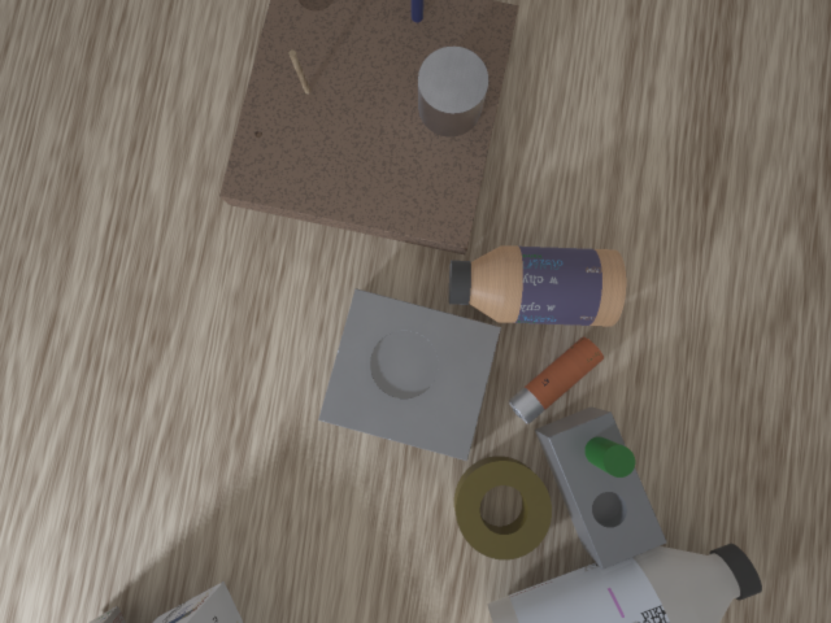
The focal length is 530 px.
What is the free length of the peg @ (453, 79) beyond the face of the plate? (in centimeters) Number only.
4
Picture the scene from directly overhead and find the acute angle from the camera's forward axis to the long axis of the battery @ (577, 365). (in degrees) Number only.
53
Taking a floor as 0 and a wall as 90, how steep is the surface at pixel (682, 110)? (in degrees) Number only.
0
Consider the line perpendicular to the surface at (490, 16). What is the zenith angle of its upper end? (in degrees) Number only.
0
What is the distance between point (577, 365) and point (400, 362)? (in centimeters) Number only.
12
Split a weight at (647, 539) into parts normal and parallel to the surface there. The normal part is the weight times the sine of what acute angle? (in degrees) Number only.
90
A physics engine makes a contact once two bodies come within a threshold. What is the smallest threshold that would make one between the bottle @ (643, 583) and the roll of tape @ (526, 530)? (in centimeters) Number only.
2
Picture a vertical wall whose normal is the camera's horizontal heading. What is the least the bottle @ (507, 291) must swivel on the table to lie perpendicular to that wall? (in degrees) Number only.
85
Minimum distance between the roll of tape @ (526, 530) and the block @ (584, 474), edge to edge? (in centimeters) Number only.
1
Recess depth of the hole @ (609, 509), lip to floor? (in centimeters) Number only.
1
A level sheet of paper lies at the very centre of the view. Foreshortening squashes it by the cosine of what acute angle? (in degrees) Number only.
6
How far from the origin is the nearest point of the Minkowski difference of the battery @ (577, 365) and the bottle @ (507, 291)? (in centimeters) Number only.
1
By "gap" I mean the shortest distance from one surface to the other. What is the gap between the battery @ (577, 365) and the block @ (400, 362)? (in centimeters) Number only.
2
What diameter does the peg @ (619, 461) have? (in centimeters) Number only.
2
